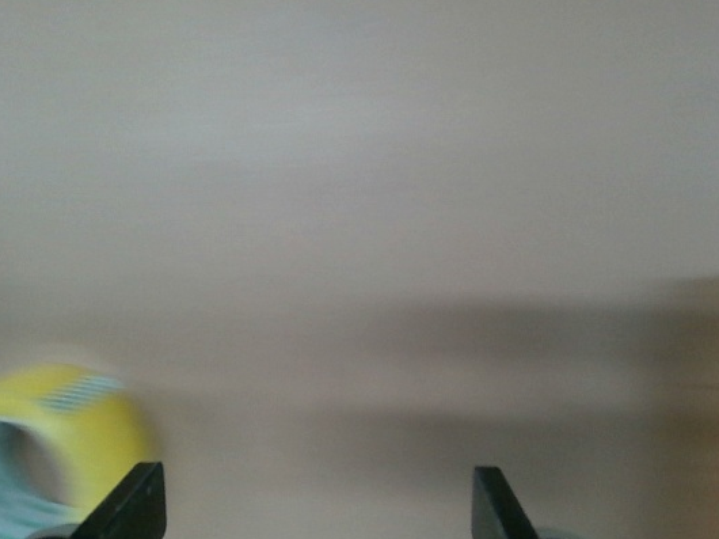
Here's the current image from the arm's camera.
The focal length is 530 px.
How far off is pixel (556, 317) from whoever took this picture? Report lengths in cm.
I'd say 27.9 cm.

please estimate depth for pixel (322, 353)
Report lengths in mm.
Depth: 298 mm.

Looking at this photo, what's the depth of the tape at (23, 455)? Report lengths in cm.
It's roughly 32.9 cm from the lens.

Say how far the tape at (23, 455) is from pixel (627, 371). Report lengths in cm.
I get 36.7 cm.

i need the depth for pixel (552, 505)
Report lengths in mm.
Around 286 mm.

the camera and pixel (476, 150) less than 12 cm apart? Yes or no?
No

